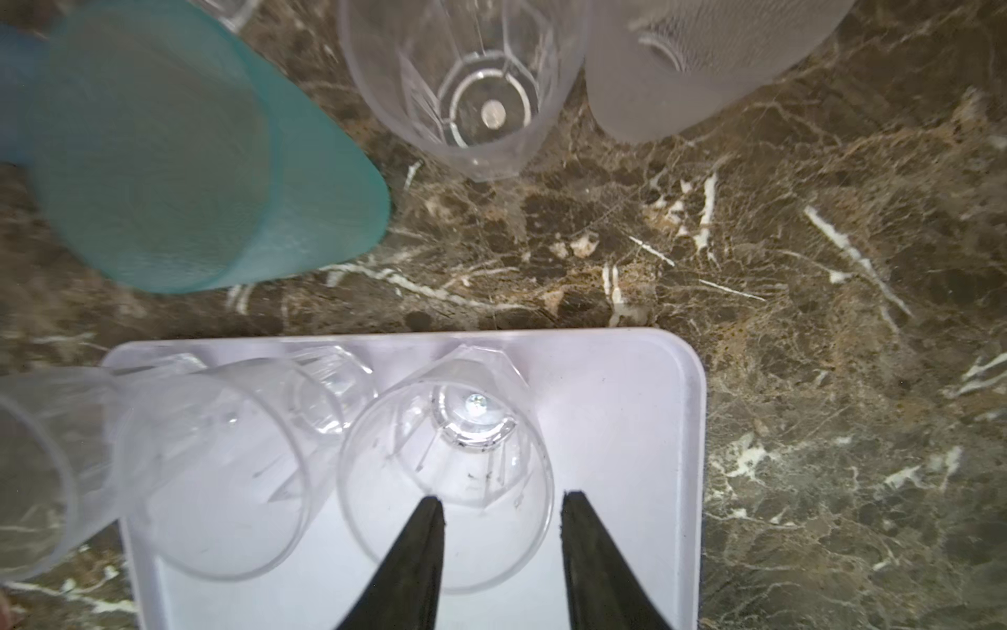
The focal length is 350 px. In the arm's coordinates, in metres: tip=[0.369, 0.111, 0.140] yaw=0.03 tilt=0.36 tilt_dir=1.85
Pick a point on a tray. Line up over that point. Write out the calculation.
Tray: at (617, 384)
Spot straight below the gripper: (517, 376)
Offset right in the image ≈ 0.060 m
Offset up in the image ≈ -0.004 m
Image right, in the arm's axes = (cos(yaw), sin(yaw)) = (cos(0.03), sin(0.03)) = (1.000, 0.030)
Image up, in the arm's axes = (-sin(yaw), cos(yaw)) = (-0.030, 1.000)
Move = offset right × image right + offset up × image up = 0.060 × (1.000, 0.030) + (-0.004) × (-0.030, 1.000) = (0.060, -0.002) m
Target = tip + move = (0.369, 0.111) + (0.060, -0.002) = (0.429, 0.109) m
Distance to move = √(0.060² + (-0.002)²) = 0.060 m
Lined up to begin with (within 0.02 m)? 0.060 ≥ 0.02, so no
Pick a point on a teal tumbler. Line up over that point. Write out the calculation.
Teal tumbler: at (225, 215)
Spot straight below the gripper: (517, 376)
Offset right in the image ≈ -0.084 m
Offset up in the image ≈ 0.076 m
Image right, in the arm's axes = (cos(yaw), sin(yaw)) = (cos(0.03), sin(0.03)) = (1.000, 0.030)
Image up, in the arm's axes = (-sin(yaw), cos(yaw)) = (-0.030, 1.000)
Move = offset right × image right + offset up × image up = -0.084 × (1.000, 0.030) + 0.076 × (-0.030, 1.000) = (-0.086, 0.073) m
Target = tip + move = (0.369, 0.111) + (-0.086, 0.073) = (0.283, 0.184) m
Distance to move = √((-0.086)² + 0.073²) = 0.113 m
Lined up to begin with (within 0.02 m)? 0.113 ≥ 0.02, so no
